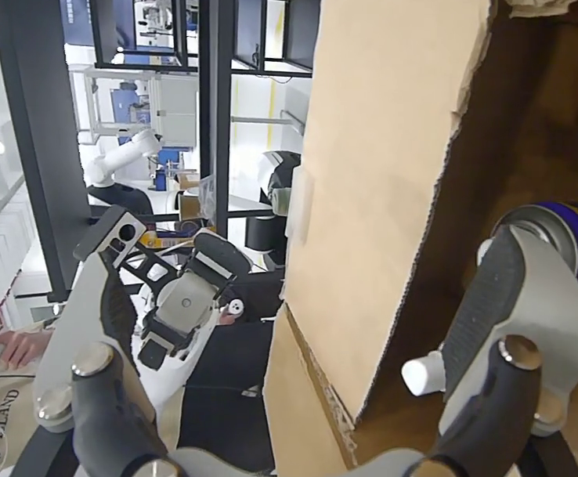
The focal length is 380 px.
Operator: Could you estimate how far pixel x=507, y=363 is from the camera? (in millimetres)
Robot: Maybe 68 millimetres.
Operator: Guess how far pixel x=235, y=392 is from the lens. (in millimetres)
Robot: About 861 millimetres from the camera.
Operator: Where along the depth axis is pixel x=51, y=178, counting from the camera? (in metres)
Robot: That's 0.694 metres.
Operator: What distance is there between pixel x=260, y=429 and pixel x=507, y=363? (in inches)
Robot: Best guess: 34.4 inches.
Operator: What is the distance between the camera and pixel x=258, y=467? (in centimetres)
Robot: Looks like 85.9 centimetres.
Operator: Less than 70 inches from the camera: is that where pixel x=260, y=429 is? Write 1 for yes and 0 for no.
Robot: 1
